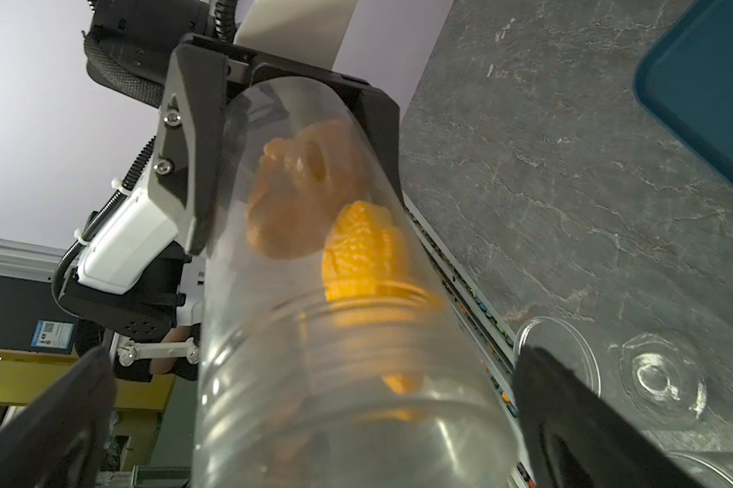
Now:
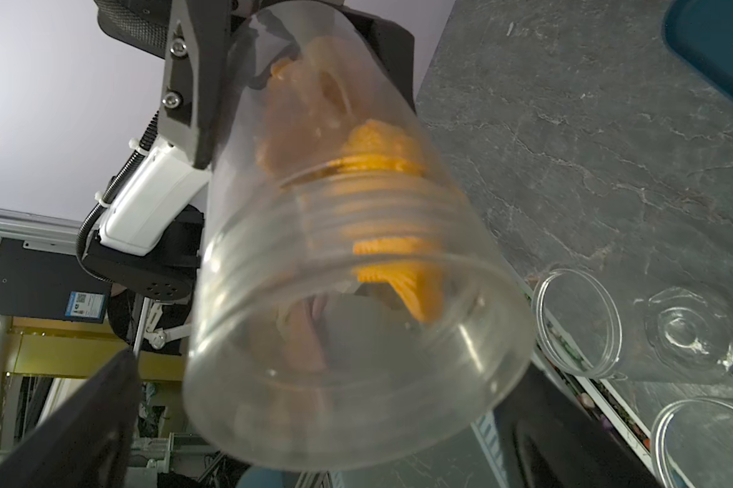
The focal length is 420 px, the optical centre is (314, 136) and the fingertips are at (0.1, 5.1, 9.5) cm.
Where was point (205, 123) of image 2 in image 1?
[201, 210]
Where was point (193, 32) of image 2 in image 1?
[188, 105]
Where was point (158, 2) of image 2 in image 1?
[149, 56]
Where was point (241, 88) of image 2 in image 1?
[236, 164]
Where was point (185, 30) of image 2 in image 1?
[180, 102]
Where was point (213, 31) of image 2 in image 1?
[208, 107]
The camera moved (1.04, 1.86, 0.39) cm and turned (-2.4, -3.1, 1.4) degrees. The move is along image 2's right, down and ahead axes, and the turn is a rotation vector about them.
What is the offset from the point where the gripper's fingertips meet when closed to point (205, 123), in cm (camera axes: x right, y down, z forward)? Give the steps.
Same point in image 1: (201, 210)
Lens distortion: small, but non-square pixels can throw off triangulation
Depth by eye ≈ 12.7 cm
Right of the camera = (x - centre x) * depth / focal length = (205 - 314) * 12.7 / 420 = -3.3 cm
Down from the camera = (y - centre y) * depth / focal length = (123 - 136) * 12.7 / 420 = -0.4 cm
From the fingertips = (right, down, depth) - fingertips = (-3.3, -0.4, 12.7) - (0.1, 5.1, 9.5) = (-3.4, -5.5, 3.2) cm
Is that point where the fingertips would close? no
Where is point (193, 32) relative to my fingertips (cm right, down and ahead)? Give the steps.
Same point in image 1: (188, 105)
Lens distortion: small
Without the rotation = (188, 105) rotated by (2.4, 3.1, -1.4) degrees = (211, 91)
Shift in y = 91 - 32 = 59 px
Pixels from centre = 91 - 136 = -45 px
Depth = (focal length * move down - pixels from centre * move ahead) / shift = (420 * 1.86 - (-45) * 0.39) / 59 = (781.2 - (-17.55)) / 59 = 798.75 / 59 = 13.5 cm
Right of the camera ≈ -3.9 cm
Down from the camera ≈ -3.1 cm
From the fingertips = (right, down, depth) - fingertips = (-3.9, -3.1, 13.5) - (0.1, 5.1, 9.5) = (-4.0, -8.2, 4.0) cm
Is that point where the fingertips would close? no
